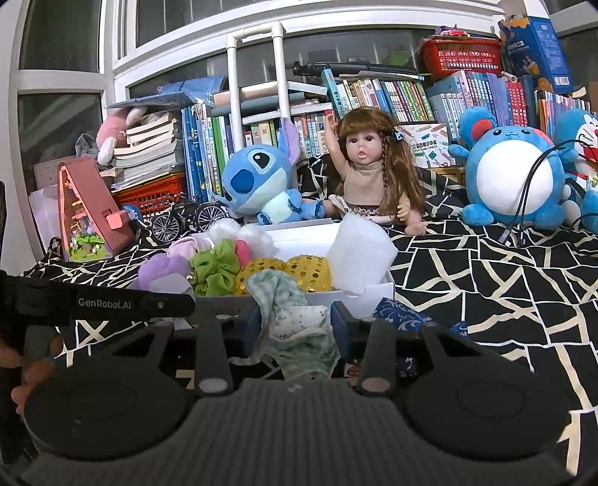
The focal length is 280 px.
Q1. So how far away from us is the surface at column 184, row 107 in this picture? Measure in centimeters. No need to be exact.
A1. 58 centimetres

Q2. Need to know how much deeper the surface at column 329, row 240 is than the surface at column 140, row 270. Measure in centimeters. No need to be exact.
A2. 12 centimetres

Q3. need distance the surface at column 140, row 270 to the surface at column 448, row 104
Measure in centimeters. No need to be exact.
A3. 66 centimetres

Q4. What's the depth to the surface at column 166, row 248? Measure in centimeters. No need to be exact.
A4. 55 centimetres

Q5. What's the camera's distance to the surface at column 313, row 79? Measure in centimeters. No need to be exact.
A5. 60 centimetres

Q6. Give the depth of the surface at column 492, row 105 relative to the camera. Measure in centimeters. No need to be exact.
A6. 49 centimetres

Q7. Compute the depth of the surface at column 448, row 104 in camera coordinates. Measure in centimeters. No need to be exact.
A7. 50 centimetres

